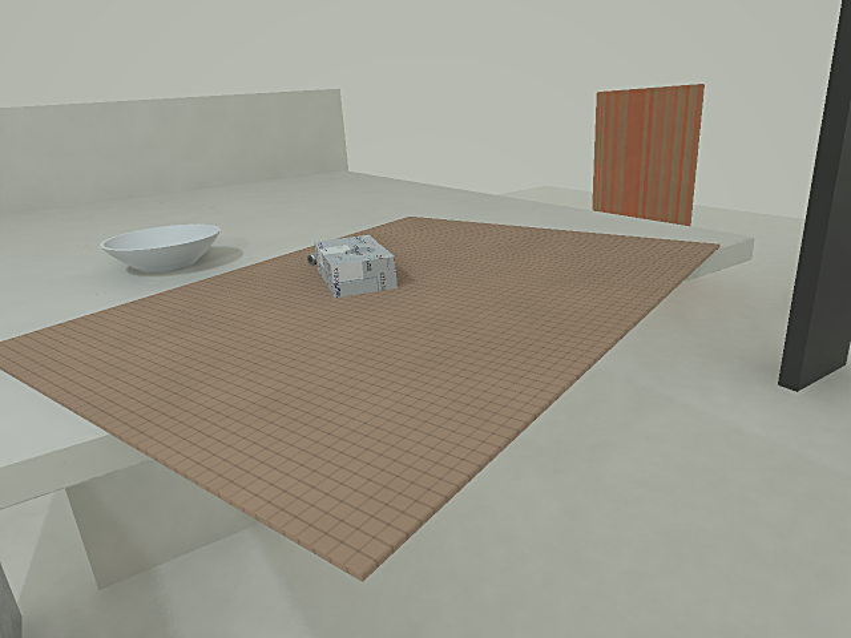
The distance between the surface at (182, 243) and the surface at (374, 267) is 0.228 m.
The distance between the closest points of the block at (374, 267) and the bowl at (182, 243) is 0.129 m.
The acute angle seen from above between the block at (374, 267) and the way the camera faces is 17 degrees.
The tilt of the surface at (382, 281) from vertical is 0 degrees.
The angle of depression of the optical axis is 21 degrees.
